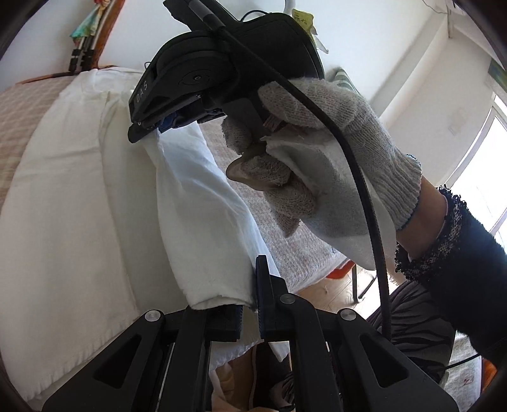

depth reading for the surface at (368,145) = 0.07 metres.
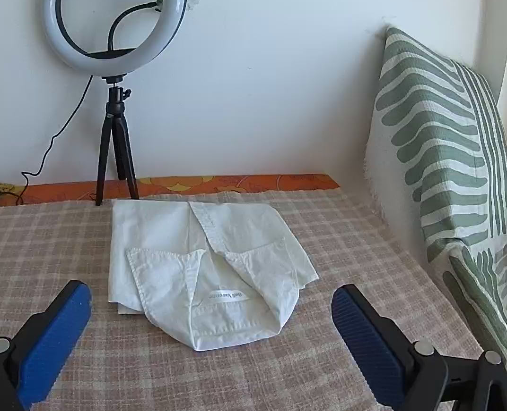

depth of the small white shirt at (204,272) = 0.34 metres.
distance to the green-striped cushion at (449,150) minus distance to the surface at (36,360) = 0.49 metres.
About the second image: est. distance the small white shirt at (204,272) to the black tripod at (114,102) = 0.30 metres.
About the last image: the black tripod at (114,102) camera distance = 0.40 metres.
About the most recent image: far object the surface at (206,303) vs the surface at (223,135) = The surface at (223,135).
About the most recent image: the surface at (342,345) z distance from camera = 0.31 metres.
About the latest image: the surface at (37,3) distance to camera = 0.29 metres.
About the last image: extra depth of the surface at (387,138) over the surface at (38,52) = 0.24 metres.
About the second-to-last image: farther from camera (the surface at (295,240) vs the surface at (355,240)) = The surface at (295,240).
